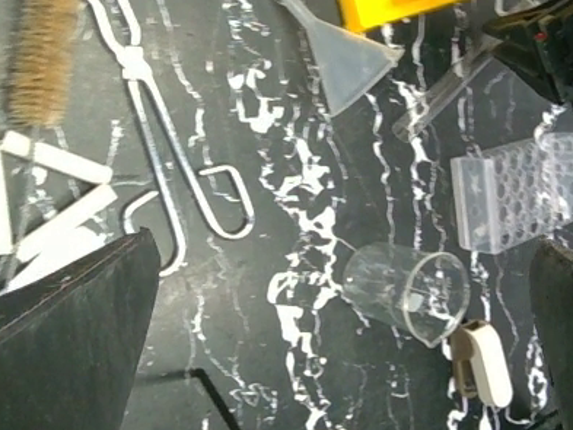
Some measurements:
The spot at pixel (161, 150) and the spot at pixel (411, 43): which is further from the camera?
1) the spot at pixel (161, 150) 2) the spot at pixel (411, 43)
-> 2
Estimate how far from the lens the spot at pixel (470, 63) is.
1) 19.4 inches 2) 6.0 inches 3) 34.8 inches 4) 10.8 inches
-> 1
is the camera less than 30 inches away from the spot at pixel (378, 373)
1) No 2) Yes
-> 2
Could you tell me how far apart the spot at pixel (161, 150) and the spot at pixel (325, 330) really are?
1) 3.7 inches 2) 6.7 inches 3) 2.1 inches
-> 2
Depth reading at the spot at pixel (325, 330)?
1) 17.4 inches 2) 29.2 inches
-> 1
Where along the depth axis is the spot at pixel (340, 233), counting from the camera?
1) 33.1 inches 2) 17.4 inches
-> 2
Roughly how far is the spot at pixel (340, 233) from the spot at pixel (411, 43) in the actual scene?
1) 18.3 inches 2) 6.0 inches 3) 10.5 inches
-> 2
